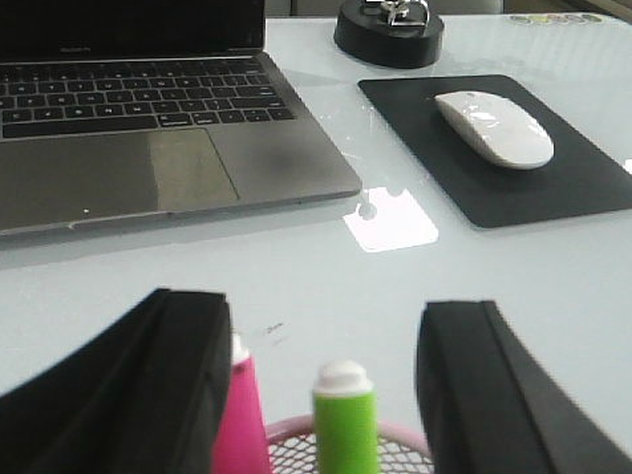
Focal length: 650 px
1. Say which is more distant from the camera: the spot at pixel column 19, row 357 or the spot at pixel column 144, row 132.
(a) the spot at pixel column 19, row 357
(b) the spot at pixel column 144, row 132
b
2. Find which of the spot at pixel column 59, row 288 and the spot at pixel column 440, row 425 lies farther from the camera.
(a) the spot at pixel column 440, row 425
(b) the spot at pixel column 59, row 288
b
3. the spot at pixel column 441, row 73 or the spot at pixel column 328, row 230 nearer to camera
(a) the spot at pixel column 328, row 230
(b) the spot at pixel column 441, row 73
a
